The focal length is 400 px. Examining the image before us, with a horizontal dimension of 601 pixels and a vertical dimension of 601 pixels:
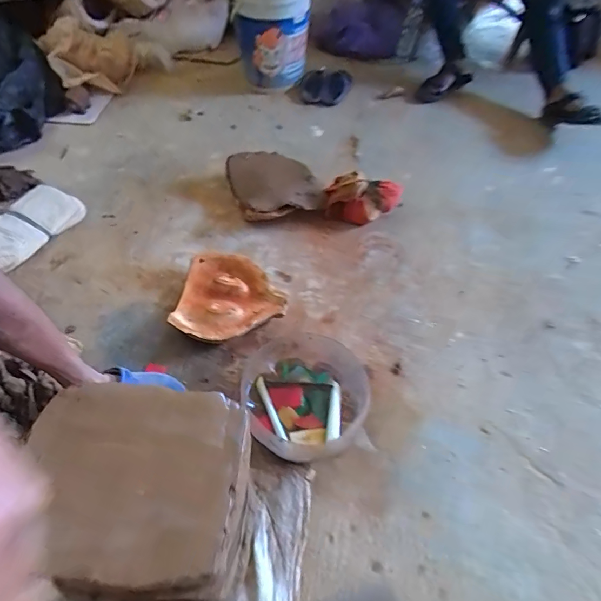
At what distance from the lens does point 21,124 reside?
1378 mm

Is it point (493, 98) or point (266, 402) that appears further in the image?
point (493, 98)

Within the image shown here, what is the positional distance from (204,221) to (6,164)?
710 mm

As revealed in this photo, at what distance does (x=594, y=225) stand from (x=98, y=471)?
4.488ft

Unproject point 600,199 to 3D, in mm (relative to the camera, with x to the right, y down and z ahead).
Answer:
(840, -281, 1276)

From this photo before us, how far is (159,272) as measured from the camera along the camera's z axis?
1.049 m

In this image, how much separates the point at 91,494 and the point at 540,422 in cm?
82.9

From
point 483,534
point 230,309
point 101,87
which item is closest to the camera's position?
point 483,534

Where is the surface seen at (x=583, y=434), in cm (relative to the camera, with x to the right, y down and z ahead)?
(54.3, 26.6, 83.6)

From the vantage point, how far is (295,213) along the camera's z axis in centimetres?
120.6

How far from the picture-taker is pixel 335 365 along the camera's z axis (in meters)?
0.867

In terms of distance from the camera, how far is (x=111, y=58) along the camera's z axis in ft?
5.325

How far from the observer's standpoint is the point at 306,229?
118.8 centimetres

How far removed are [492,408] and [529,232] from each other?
56.9 cm

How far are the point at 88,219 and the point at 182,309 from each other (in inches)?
18.70

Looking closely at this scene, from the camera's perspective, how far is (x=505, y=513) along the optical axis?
740 millimetres

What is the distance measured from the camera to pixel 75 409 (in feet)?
1.795

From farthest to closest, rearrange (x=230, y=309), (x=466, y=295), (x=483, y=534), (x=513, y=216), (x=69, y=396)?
(x=513, y=216) > (x=466, y=295) > (x=230, y=309) > (x=483, y=534) > (x=69, y=396)

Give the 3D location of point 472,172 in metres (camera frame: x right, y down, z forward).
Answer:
(0.531, -0.400, 1.383)

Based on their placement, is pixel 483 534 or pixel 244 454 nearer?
pixel 244 454

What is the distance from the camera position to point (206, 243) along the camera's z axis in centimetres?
110.6

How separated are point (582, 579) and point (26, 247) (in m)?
1.416

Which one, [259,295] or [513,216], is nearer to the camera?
[259,295]
